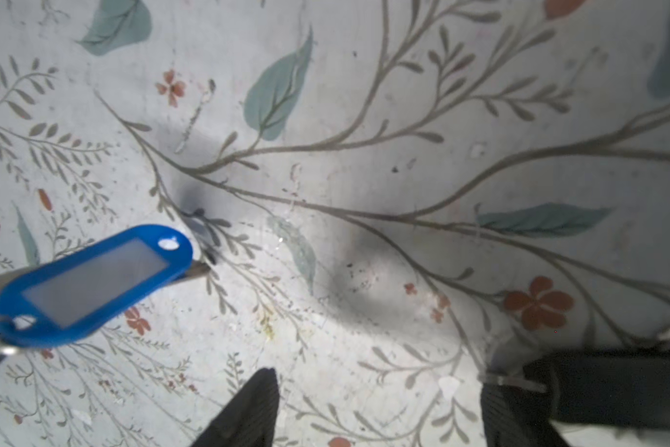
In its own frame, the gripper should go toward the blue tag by 7.6 centimetres left and 3.0 centimetres up.
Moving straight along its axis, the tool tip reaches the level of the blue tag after 0.6 centimetres.
